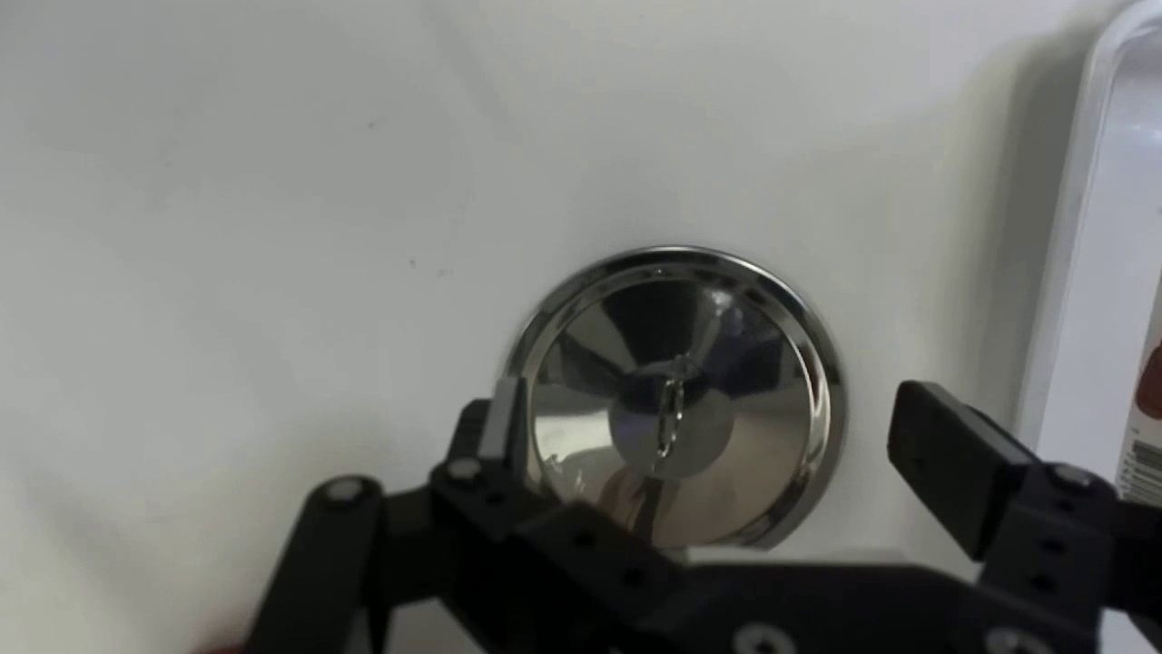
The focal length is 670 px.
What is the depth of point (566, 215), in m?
0.191
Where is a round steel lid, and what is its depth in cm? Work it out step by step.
Pixel: (672, 357)
Edges: (533, 318), (832, 470)
Apparent size = sqrt((832 - 533)^2 + (470 - 318)^2) = 335 px
True size ≈ 10.0 cm
Distance from the camera = focal length * true size / apparent size = 670 * 10.0 / 335 = 20.0 cm
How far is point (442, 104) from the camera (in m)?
0.187
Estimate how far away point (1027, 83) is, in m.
0.181
